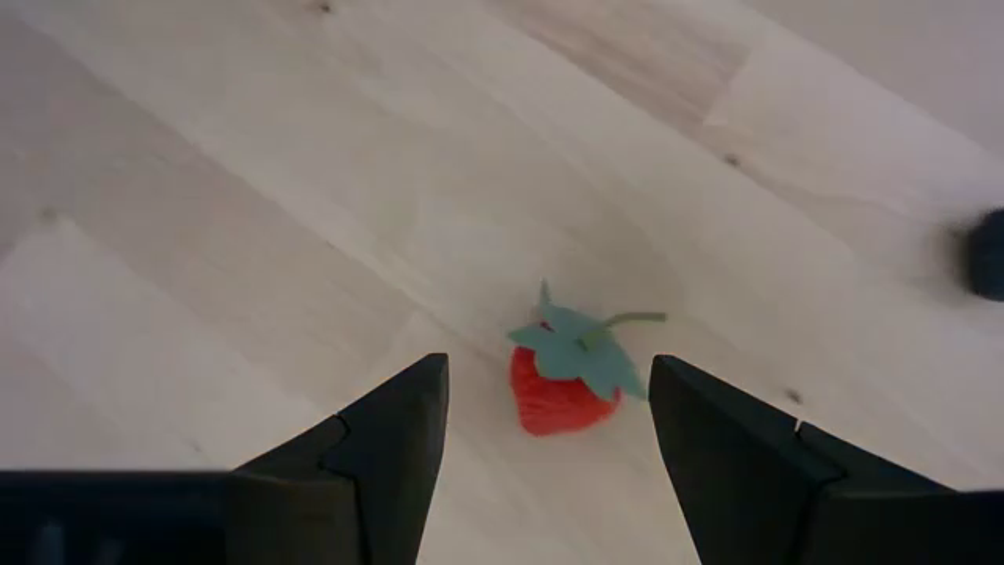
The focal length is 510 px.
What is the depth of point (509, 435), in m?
0.165
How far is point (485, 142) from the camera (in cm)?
17.1
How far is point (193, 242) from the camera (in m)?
0.175
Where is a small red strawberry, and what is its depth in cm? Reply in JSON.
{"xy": [573, 369], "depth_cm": 14.4}
